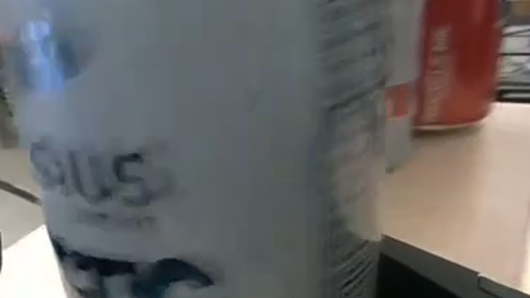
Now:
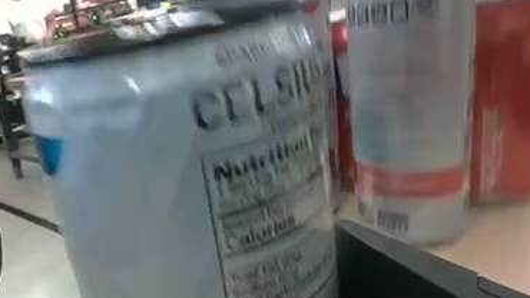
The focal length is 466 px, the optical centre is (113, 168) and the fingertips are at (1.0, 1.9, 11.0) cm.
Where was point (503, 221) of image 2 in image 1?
[442, 152]
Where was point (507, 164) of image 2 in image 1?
[449, 96]
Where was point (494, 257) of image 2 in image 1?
[433, 186]
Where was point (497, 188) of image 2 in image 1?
[438, 120]
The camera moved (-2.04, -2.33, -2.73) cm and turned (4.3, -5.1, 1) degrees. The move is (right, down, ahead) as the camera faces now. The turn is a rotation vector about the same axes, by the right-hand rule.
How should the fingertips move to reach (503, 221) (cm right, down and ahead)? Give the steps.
Match in image 1: (442, 152)
Lens distortion: small
Without the rotation = (442, 152) rotated by (-4.3, 5.1, -1) degrees = (508, 181)
Parallax in y = 181 − 221 = -40 px
Pixels from centre = 181 − 168 = 13 px
Depth = (focal length × move down − pixels from centre × move ahead) / parallax = (466 × (-2.33) − 13 × (-2.73)) / (-40) = (-1085.78 − (-35.49)) / (-40) = -1050.29 / (-40) = 26.3 cm
Right of the camera ≈ 22.4 cm
Down from the camera ≈ 3.0 cm
From the fingertips = (right, down, depth) − fingertips = (22.4, 3.0, 26.3) − (1.0, 1.9, 11.0) = (21.4, 1.1, 15.3) cm
Between the fingers? no
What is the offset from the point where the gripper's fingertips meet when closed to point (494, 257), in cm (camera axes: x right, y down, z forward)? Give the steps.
Match in image 1: (433, 186)
Lens distortion: small
Without the rotation = (433, 186) rotated by (-4.3, 5.1, -1) degrees = (501, 217)
Parallax in y = 217 − 257 = -40 px
Pixels from centre = 217 − 168 = 49 px
Depth = (focal length × move down − pixels from centre × move ahead) / parallax = (466 × (-2.33) − 49 × (-2.73)) / (-40) = (-1085.78 − (-133.77)) / (-40) = -952.01 / (-40) = 23.8 cm
Right of the camera ≈ 19.8 cm
Down from the camera ≈ 4.6 cm
From the fingertips = (right, down, depth) − fingertips = (19.8, 4.6, 23.8) − (1.0, 1.9, 11.0) = (18.8, 2.7, 12.8) cm
Between the fingers? no
